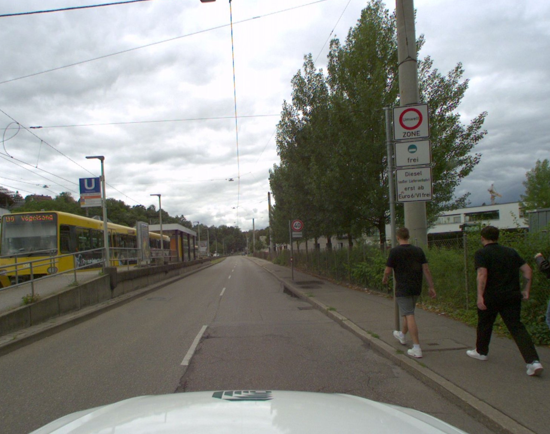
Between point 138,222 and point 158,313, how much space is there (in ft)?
25.8

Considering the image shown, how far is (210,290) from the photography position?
51.1 feet

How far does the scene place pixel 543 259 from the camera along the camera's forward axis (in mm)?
4776

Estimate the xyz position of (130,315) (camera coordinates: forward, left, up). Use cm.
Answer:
(918, 388, -261)

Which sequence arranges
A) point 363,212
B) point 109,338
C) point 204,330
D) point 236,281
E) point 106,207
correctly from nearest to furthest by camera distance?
point 109,338 < point 204,330 < point 106,207 < point 363,212 < point 236,281

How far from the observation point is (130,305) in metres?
11.0

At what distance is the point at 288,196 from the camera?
70.8 ft

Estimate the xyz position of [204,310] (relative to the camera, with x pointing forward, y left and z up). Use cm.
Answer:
(1014, 207, -268)

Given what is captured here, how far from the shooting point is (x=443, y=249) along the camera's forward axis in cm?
900

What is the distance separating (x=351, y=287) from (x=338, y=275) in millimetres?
2974

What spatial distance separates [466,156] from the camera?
52.6 ft

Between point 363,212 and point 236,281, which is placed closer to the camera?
point 363,212

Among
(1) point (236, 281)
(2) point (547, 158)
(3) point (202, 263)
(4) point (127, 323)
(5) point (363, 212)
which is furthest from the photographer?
(2) point (547, 158)

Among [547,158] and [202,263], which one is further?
[547,158]

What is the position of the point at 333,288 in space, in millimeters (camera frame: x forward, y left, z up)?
(14325, -2214, -2800)

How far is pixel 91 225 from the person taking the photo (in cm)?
1648

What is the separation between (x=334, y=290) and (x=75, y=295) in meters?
8.75

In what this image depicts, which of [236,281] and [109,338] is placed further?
[236,281]

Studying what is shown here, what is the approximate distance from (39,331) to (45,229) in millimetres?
8441

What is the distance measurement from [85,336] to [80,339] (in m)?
0.30

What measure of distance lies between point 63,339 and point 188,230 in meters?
23.8

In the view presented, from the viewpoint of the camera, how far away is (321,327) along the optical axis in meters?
7.57

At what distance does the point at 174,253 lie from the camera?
84.8ft
